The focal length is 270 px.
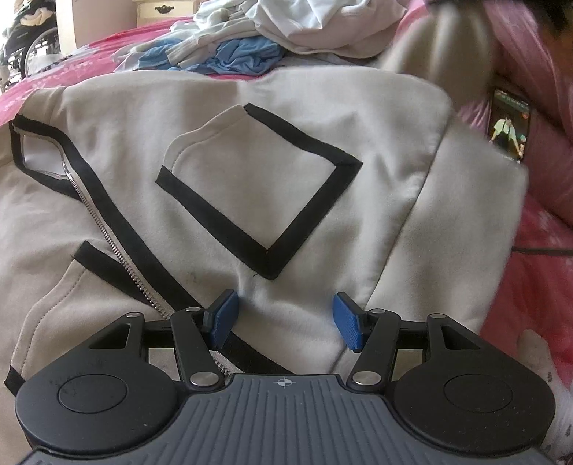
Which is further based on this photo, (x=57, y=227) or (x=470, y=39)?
(x=470, y=39)

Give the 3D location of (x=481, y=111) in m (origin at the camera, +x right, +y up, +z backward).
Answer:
(0.279, 0.175, -0.293)

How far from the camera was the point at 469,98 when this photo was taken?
29.8 centimetres

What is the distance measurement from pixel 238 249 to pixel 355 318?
8.4cm

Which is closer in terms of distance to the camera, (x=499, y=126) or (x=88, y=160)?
(x=88, y=160)

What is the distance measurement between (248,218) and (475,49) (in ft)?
1.247

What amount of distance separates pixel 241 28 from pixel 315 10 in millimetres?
122

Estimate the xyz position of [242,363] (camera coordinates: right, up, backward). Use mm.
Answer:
(-23, -67, -129)

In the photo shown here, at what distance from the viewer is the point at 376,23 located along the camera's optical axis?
32.0 cm

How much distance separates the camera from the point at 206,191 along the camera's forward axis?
178 millimetres

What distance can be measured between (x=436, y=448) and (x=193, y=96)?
270mm

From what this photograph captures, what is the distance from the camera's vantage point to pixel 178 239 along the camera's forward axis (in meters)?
0.161

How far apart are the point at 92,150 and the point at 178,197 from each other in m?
0.112

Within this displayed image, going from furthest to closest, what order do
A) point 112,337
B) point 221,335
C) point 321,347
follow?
point 321,347, point 221,335, point 112,337

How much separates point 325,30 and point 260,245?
37.2cm

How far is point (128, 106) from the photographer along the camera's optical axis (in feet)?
0.682

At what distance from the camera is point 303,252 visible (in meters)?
0.162

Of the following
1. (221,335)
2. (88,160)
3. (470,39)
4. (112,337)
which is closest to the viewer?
(112,337)

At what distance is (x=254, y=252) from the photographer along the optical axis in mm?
161

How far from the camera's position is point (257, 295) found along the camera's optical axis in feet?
0.488

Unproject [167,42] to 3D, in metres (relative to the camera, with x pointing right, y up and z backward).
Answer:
(-0.211, 0.341, -0.372)

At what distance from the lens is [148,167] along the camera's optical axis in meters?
0.186

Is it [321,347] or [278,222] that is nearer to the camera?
[321,347]
